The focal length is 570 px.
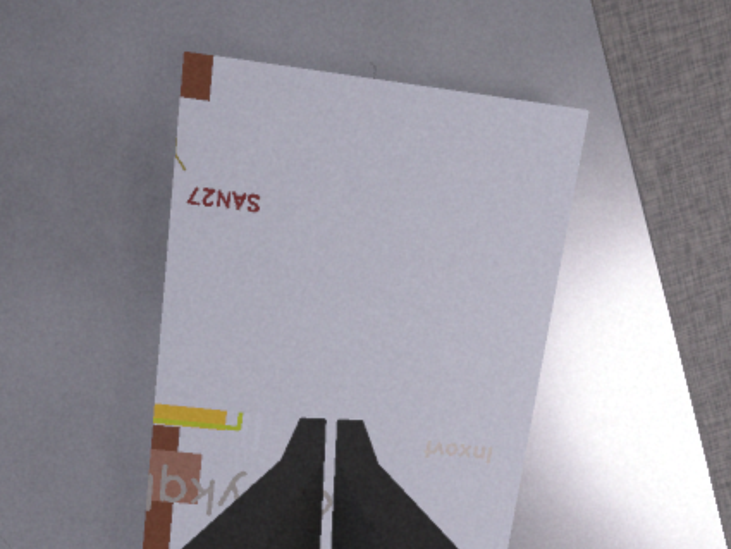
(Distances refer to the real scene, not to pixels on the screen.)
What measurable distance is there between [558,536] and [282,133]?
19.7cm

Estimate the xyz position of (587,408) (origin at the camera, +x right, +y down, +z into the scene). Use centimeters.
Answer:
(9.0, 5.4, 23.3)

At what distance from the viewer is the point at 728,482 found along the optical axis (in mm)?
1138

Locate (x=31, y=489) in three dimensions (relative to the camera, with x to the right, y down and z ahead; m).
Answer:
(-0.131, 0.084, 0.221)

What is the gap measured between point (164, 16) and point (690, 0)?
3.511 feet

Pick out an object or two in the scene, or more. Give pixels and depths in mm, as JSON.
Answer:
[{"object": "book", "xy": [355, 293], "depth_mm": 202}]

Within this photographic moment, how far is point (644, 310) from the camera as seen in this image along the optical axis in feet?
0.747

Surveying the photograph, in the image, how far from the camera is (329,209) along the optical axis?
197 millimetres

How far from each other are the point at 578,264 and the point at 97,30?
0.196 m

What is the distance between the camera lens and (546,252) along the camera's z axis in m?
0.205

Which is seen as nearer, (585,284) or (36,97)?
(36,97)

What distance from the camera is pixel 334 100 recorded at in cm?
19.1

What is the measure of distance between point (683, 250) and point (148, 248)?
107.1cm

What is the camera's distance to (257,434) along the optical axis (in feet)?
0.683

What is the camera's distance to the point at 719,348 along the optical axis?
3.574ft

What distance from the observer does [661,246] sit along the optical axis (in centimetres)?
104.8
